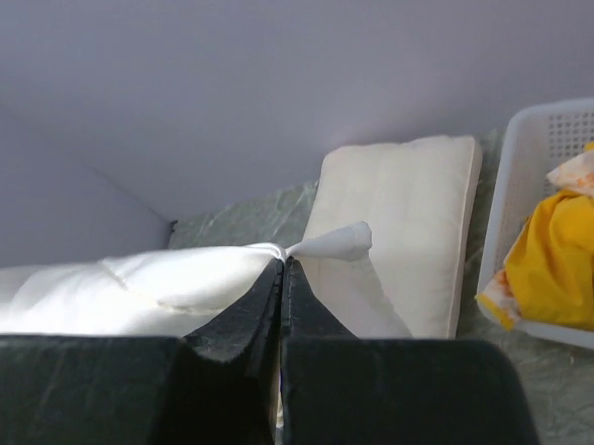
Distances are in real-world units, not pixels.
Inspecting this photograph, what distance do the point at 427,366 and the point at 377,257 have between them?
605mm

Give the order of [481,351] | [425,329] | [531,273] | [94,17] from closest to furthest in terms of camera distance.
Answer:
[481,351], [531,273], [425,329], [94,17]

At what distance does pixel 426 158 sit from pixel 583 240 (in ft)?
0.908

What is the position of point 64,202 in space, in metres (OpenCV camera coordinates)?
(-0.529, -0.046, 0.897)

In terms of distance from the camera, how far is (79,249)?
90.6 centimetres

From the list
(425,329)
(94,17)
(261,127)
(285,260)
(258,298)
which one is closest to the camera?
(258,298)

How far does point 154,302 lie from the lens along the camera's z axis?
0.685ft

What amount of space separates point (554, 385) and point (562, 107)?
38.4cm

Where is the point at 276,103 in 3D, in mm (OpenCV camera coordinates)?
(-38, -222, 737)

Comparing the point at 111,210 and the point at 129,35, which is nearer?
the point at 129,35

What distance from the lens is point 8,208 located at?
796 mm

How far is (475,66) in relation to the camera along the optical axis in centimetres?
63.1

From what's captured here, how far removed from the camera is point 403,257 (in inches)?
23.75

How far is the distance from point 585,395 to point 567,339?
11.1 centimetres

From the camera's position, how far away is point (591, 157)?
481mm

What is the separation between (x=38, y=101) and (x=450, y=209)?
0.804 m

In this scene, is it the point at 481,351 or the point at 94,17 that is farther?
the point at 94,17

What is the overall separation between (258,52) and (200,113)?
190 mm

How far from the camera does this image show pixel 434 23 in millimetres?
577

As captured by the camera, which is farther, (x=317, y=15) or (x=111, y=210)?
(x=111, y=210)

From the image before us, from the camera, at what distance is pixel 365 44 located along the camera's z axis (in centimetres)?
61.7

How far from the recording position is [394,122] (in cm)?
74.9

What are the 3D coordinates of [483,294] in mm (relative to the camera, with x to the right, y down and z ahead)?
(219, 84, 463)
